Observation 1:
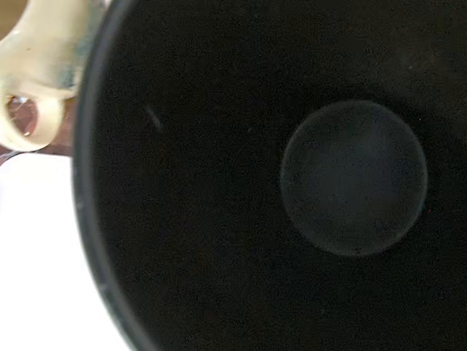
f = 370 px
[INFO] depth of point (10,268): 0.366 metres
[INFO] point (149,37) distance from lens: 0.072 metres
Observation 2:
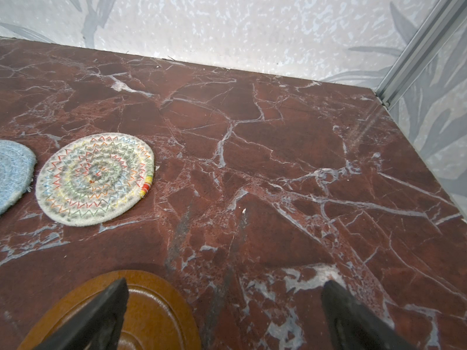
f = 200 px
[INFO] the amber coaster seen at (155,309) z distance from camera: 0.127 metres
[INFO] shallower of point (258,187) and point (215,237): point (215,237)
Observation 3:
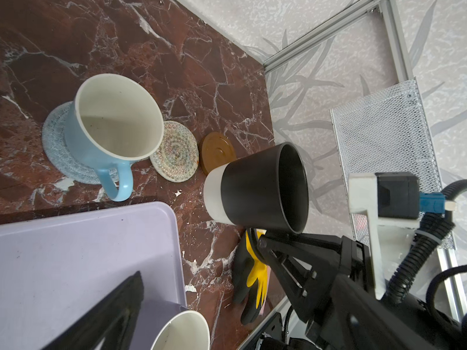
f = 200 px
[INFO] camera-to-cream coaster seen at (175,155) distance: 0.360 metres
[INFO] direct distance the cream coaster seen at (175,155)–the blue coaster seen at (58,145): 0.159 metres
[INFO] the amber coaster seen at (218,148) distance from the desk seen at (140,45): 0.226 metres
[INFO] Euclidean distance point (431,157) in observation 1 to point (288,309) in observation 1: 0.077 metres
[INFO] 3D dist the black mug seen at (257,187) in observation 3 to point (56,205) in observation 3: 0.237 metres
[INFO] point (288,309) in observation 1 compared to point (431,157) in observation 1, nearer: point (288,309) in observation 1
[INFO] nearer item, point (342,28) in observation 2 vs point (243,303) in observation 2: point (243,303) in observation 2
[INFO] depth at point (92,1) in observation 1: 0.295 metres
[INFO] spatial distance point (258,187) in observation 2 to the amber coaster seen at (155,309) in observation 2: 0.137 metres
